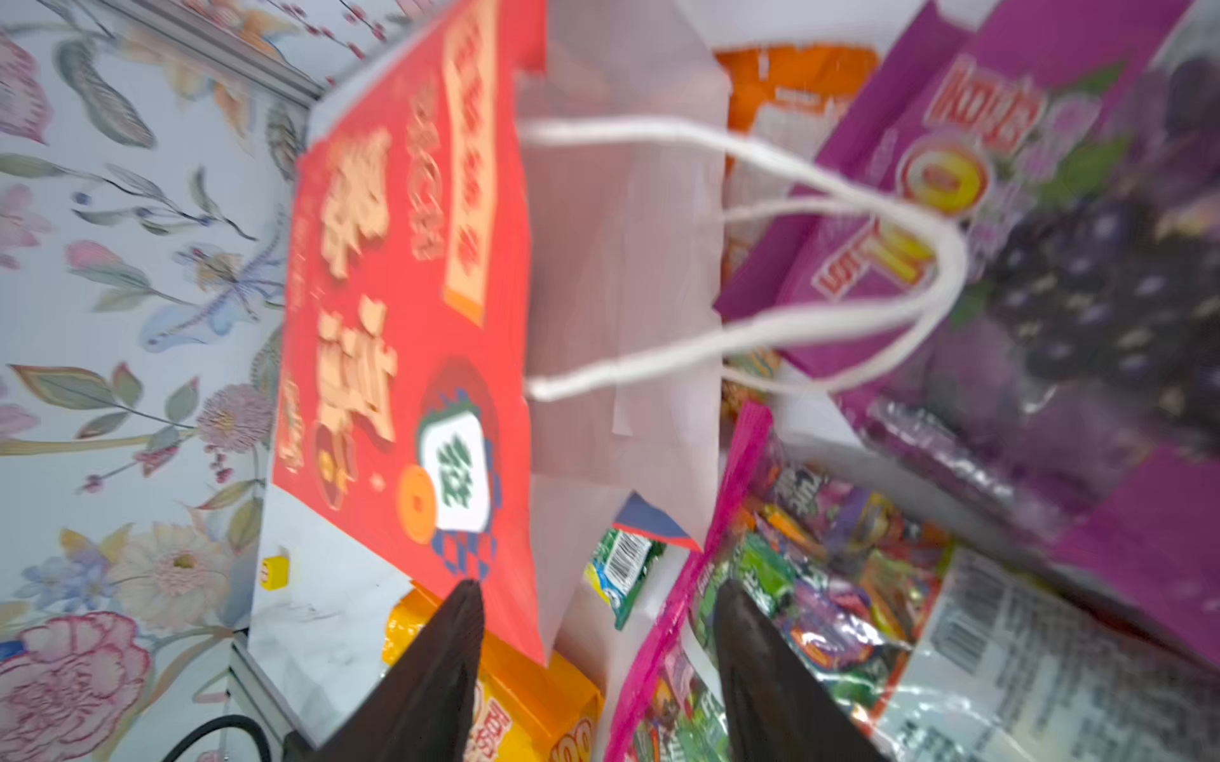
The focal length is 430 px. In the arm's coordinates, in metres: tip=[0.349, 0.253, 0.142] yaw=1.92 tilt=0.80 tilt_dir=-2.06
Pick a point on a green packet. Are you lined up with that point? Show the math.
Green packet: pixel (624, 557)
Where the gripper would land, going straight down: (745, 511)
Offset right in the picture ≈ -0.068 m
Offset up in the picture ≈ -0.033 m
Picture right, in the arm's axes = (cos(yaw), sin(yaw)) = (cos(1.92), sin(1.92)) = (-0.342, 0.940)
Picture up, in the arm's axes = (-sin(yaw), cos(yaw)) = (-0.940, -0.342)
Move = offset right * picture right + offset up * picture up = -0.068 * (-0.342, 0.940) + (-0.033) * (-0.940, -0.342) = (0.054, -0.053) m
New position = tip + move = (0.349, 0.253) + (0.054, -0.053) = (0.403, 0.200) m
Distance to move = sqrt(0.054^2 + (-0.053)^2) = 0.076 m
Lined up (within 0.02 m)? 0.076 >= 0.02, so no
